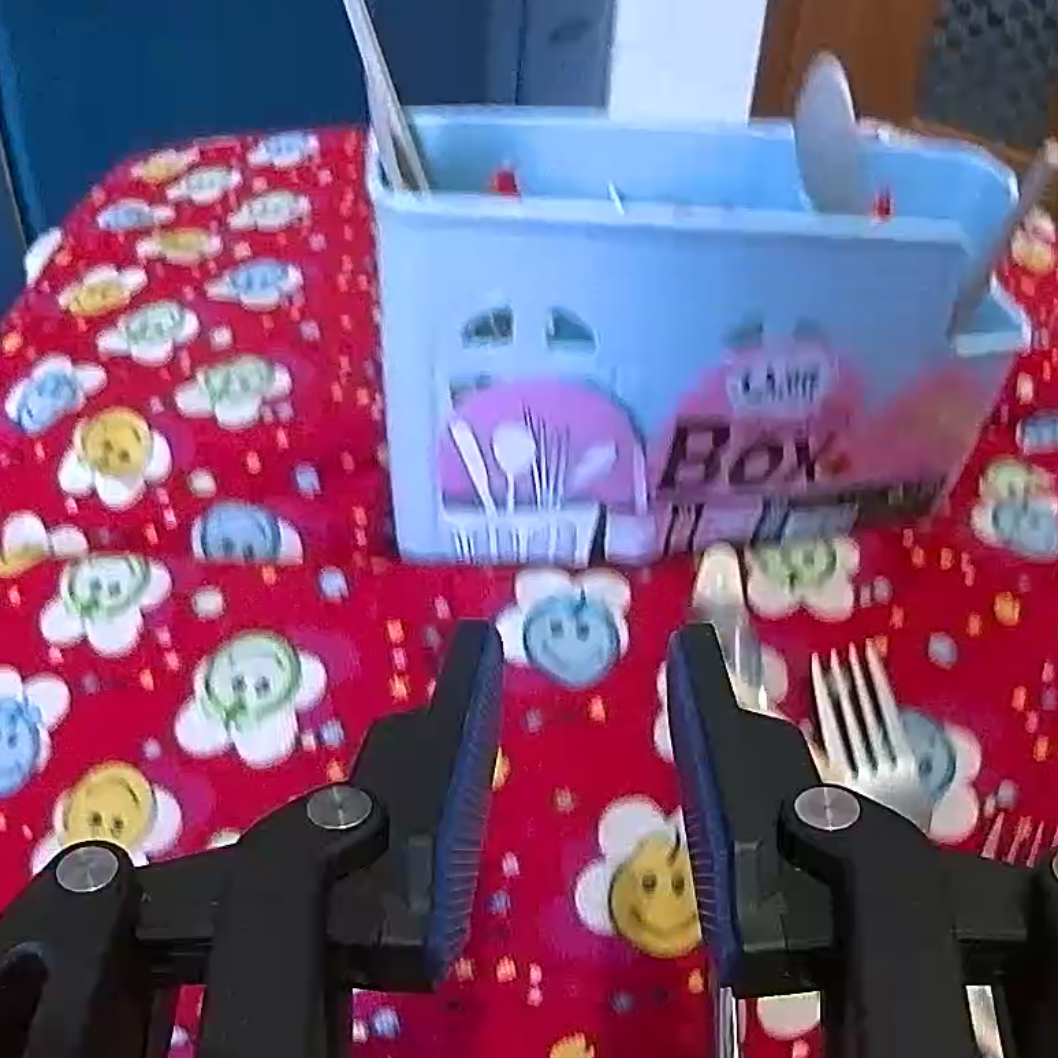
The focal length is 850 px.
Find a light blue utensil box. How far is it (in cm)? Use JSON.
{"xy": [637, 360], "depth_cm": 20.0}
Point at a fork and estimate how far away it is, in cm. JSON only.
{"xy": [857, 711], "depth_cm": 20.7}
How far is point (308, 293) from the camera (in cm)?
33.6
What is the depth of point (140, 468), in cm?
25.5
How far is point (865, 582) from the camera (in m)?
0.24
